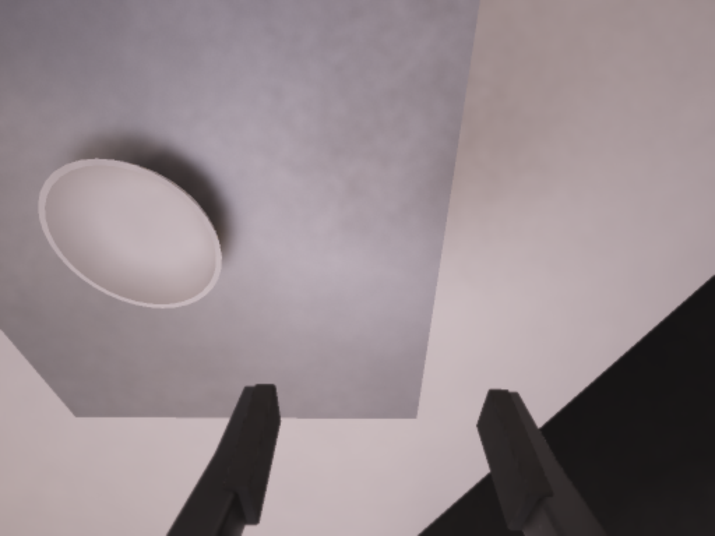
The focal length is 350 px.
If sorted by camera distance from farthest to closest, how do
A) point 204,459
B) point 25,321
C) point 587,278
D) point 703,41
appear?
point 204,459
point 25,321
point 587,278
point 703,41

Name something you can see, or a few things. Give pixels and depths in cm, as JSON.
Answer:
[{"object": "bowl", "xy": [130, 232], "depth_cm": 20.1}]

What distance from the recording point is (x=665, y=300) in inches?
9.15

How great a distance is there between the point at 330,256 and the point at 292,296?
0.04m

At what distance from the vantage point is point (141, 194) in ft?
0.61

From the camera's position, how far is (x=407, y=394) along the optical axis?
29.4 cm

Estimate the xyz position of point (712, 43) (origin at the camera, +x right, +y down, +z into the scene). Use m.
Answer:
(0.152, -0.096, 0.149)

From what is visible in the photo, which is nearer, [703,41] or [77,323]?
[703,41]

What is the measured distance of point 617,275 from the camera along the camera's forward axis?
221 millimetres

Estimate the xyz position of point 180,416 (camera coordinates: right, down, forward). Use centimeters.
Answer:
(-16.1, 13.6, 31.8)

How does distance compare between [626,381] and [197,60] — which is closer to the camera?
[197,60]

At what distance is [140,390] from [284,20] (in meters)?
0.30

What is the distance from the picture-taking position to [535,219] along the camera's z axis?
199 millimetres

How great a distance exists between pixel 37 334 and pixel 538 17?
0.37 meters

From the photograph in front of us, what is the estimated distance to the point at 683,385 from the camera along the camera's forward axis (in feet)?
1.22

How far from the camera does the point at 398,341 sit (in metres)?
0.26

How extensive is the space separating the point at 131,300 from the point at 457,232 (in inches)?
7.76

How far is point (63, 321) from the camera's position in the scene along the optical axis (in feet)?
0.82
